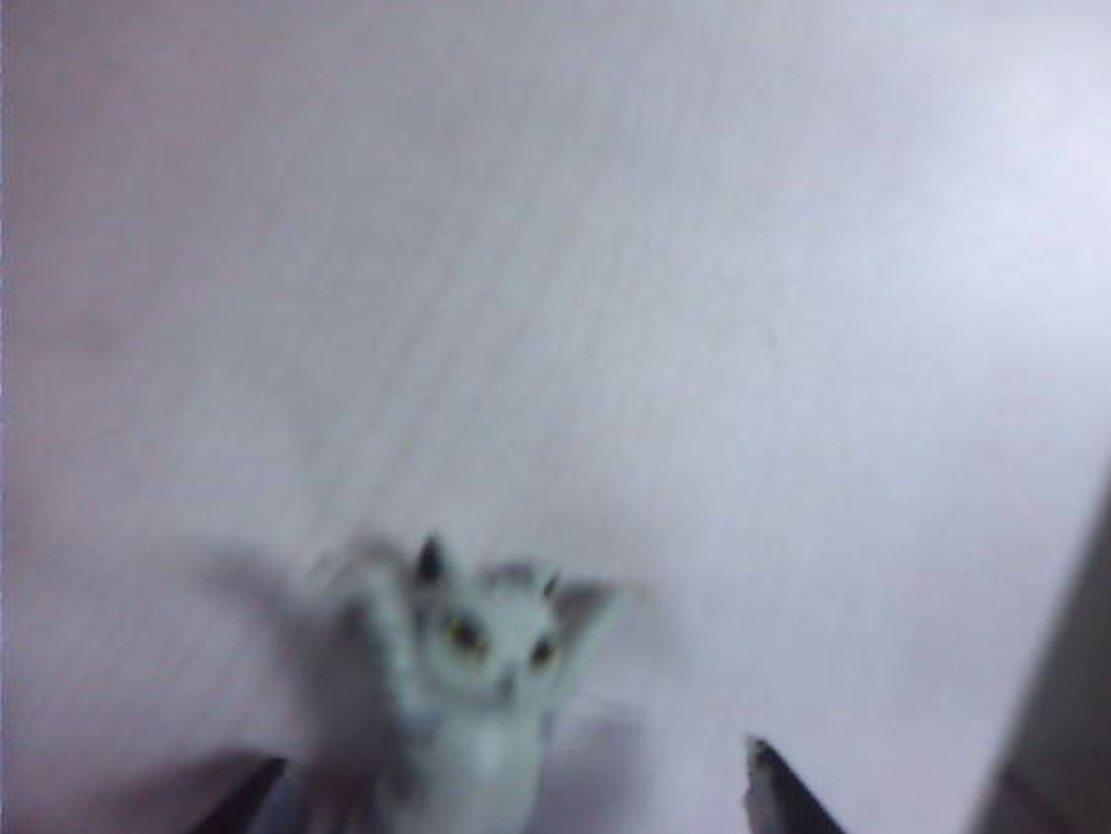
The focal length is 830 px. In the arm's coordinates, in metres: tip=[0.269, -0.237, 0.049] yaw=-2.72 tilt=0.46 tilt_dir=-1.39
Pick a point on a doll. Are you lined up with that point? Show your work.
Doll: pixel (469, 708)
Spot straight below the gripper: (520, 753)
Gap right in the image ≈ -0.006 m
Gap up in the image ≈ 0.006 m
Image right, in the arm's axes = (cos(yaw), sin(yaw)) = (cos(-2.72), sin(-2.72)) = (-0.912, -0.409)
Image up, in the arm's axes = (-sin(yaw), cos(yaw)) = (0.409, -0.912)
Move = gap right × image right + gap up × image up = -0.006 × (-0.912, -0.409) + 0.006 × (0.409, -0.912) = (0.008, -0.003) m
Target = tip + move = (0.269, -0.237) + (0.008, -0.003) = (0.277, -0.240) m
Distance to move = √(0.008² + (-0.003)²) = 0.009 m
Lined up (within 0.02 m)? 0.009 < 0.02, so yes
